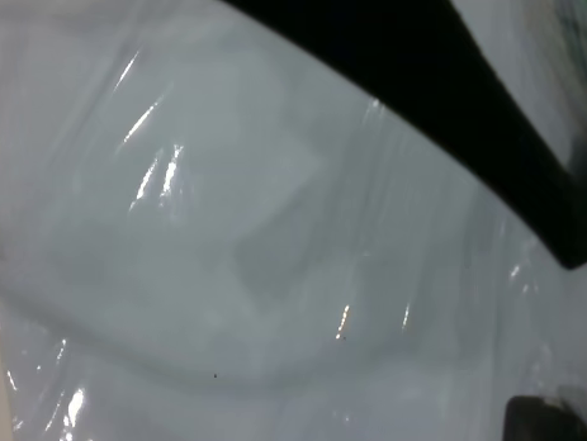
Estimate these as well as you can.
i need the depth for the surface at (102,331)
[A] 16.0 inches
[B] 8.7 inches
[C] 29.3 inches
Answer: [B] 8.7 inches
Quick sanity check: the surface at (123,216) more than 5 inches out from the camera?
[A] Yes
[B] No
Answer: [A] Yes
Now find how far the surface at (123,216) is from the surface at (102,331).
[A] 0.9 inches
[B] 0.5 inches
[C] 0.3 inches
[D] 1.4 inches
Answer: [D] 1.4 inches
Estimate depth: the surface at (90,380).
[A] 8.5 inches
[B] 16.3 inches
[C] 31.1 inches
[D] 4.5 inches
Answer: [A] 8.5 inches
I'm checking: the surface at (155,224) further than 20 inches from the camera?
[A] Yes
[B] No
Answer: [B] No
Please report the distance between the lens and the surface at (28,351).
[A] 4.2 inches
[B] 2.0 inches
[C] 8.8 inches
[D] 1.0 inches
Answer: [C] 8.8 inches
